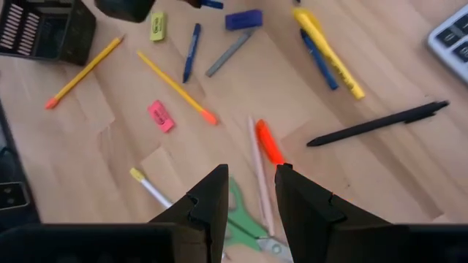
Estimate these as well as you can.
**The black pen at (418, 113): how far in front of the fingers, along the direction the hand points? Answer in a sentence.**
Measured along the approach axis, the fingertips are short of the black pen at (418, 113) by 0.143 m.

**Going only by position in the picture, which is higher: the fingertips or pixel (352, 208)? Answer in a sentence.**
In the picture, the fingertips appear higher than pixel (352, 208).

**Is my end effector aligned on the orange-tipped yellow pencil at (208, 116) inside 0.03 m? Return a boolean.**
false

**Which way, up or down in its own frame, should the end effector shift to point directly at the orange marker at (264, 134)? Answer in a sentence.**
For pointing at the orange marker at (264, 134), the required vertical shift in the tool frame is down.

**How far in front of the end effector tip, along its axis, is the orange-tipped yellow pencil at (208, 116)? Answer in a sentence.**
The approach-axis offset between the TCP and the orange-tipped yellow pencil at (208, 116) is 0.205 m.

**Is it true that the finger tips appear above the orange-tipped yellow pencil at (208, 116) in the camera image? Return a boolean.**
False.

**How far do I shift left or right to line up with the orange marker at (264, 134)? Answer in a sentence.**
The horizontal offset in the image from the tool tip to the orange marker at (264, 134) is 0.028 m to the right.

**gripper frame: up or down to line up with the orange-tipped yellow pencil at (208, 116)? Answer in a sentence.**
In gripper coordinates, pointing straight at the orange-tipped yellow pencil at (208, 116) requires the gripper to move down.

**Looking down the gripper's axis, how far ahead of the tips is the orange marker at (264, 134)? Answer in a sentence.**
The remaining forward travel before the fingers are even with the orange marker at (264, 134) is 0.173 m.

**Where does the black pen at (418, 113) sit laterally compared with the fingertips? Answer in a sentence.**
The off-center distance of the black pen at (418, 113) from the gripper centerline is 0.185 m to the right.

